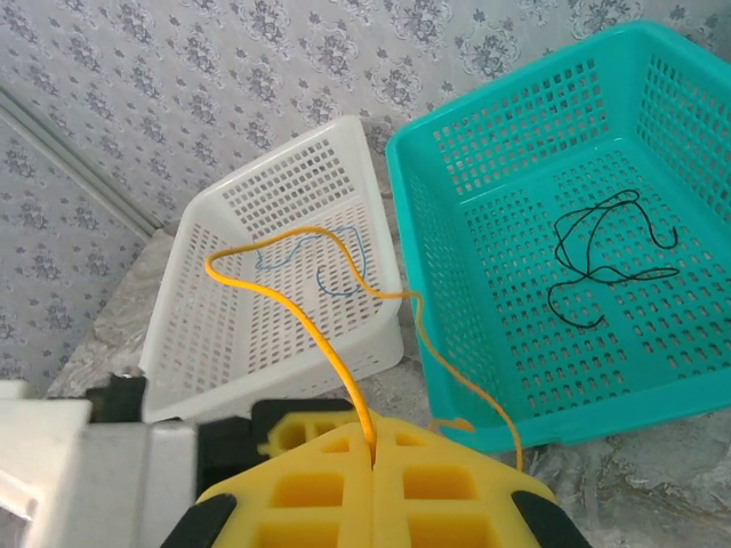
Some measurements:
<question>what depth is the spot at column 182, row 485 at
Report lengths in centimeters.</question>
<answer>14.6</answer>
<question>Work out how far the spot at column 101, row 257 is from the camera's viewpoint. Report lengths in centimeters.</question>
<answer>82.7</answer>
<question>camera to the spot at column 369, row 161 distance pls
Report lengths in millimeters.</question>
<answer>459</answer>
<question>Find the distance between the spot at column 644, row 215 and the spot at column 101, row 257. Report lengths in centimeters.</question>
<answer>86.1</answer>
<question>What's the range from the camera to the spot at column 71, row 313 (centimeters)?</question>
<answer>77.2</answer>
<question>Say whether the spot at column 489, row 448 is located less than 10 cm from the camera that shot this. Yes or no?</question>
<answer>no</answer>
